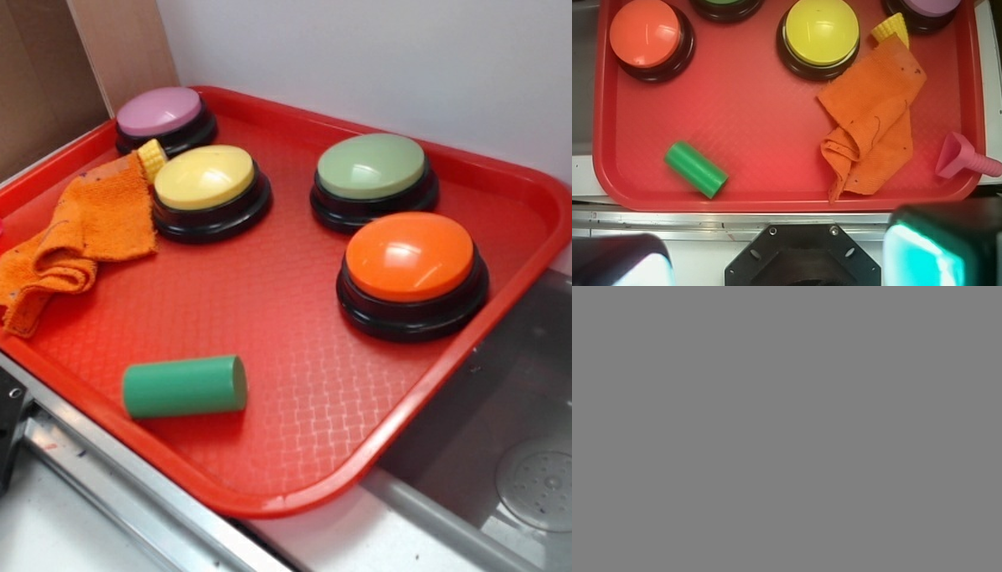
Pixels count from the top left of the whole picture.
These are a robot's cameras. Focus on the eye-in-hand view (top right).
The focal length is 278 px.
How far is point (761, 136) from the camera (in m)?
0.28
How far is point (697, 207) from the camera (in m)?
0.27
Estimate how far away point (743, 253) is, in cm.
26.5
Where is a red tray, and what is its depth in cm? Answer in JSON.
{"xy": [758, 114], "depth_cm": 28.6}
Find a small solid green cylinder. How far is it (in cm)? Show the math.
Pixel: (696, 169)
Edge pixels: (669, 148), (720, 188)
Size in the image = √((720 − 669)² + (188 − 148)²) = 65 px
Actual size ≈ 6.1 cm
Distance = focal length × actual size ÷ size in the image = 278 × 6.1 ÷ 65 = 26.1 cm
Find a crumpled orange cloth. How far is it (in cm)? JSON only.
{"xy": [871, 123], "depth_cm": 25.9}
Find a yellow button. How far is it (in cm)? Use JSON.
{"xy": [820, 32], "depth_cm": 25.1}
